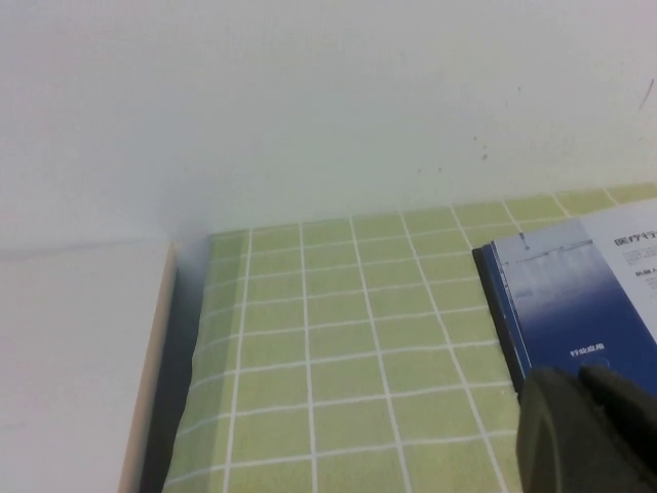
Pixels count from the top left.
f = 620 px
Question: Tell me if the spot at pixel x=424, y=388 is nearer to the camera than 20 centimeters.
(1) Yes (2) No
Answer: 2

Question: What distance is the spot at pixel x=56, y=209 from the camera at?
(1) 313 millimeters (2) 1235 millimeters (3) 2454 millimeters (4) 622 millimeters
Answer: 4

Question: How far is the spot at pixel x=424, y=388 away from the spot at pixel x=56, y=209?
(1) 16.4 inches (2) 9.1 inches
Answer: 1

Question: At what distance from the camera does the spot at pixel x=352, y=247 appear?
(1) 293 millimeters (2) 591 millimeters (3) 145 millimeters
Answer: 2

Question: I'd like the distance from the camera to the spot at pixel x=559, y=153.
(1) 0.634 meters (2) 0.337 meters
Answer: 1

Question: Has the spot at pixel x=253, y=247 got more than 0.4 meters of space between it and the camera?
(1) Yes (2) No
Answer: 1

